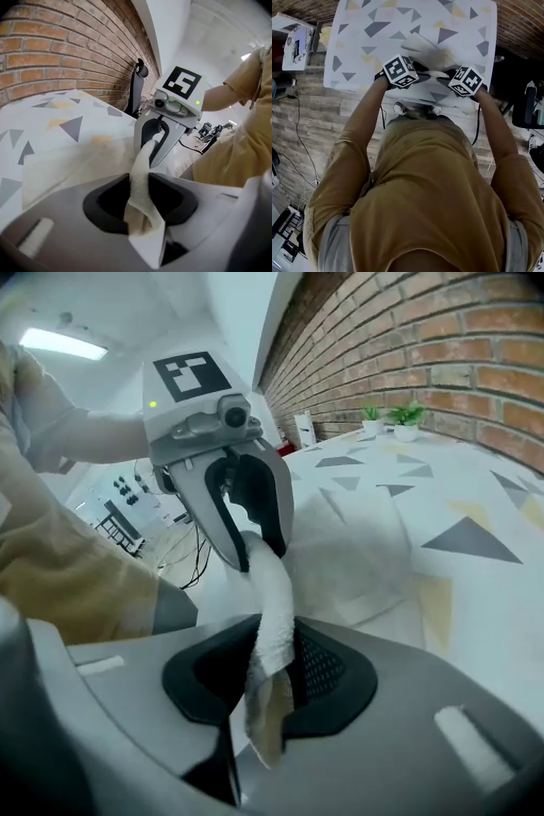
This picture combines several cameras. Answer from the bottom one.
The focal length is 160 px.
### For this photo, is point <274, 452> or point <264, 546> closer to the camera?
point <264, 546>

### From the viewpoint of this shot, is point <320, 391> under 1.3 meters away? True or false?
true

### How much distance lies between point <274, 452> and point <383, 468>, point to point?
0.217 meters

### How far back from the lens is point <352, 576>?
0.131 meters

